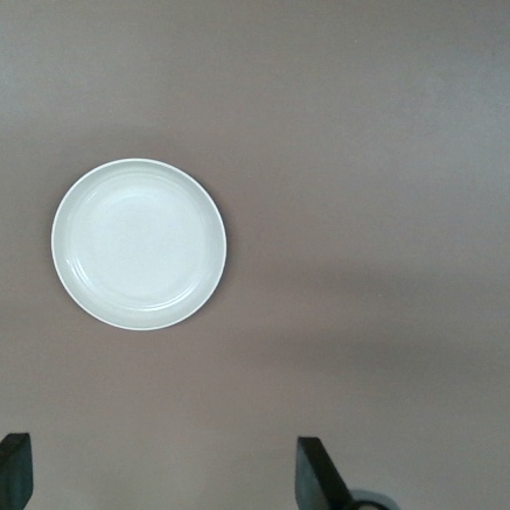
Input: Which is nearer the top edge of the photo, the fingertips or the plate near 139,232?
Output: the plate near 139,232
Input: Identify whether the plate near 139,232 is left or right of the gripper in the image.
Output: left
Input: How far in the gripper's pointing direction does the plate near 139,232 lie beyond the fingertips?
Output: 37.8 cm
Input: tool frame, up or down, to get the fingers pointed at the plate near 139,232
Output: up
